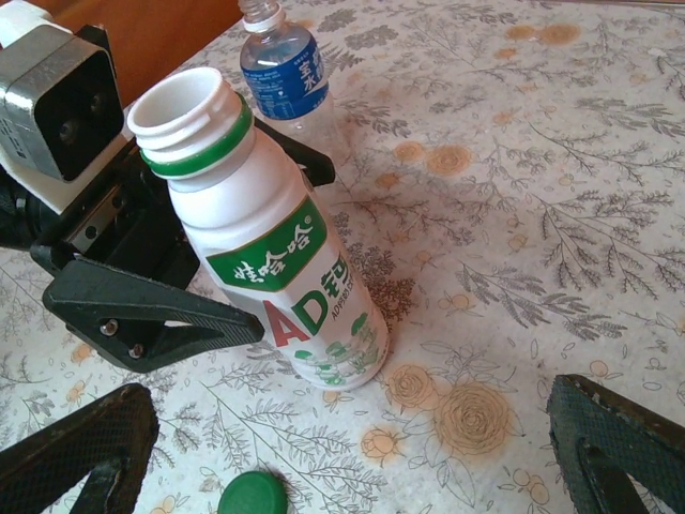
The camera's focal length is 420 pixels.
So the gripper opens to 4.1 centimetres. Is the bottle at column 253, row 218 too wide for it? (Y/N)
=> Y
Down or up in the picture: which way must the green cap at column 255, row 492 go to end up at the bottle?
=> up
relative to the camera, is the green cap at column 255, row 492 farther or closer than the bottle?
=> farther
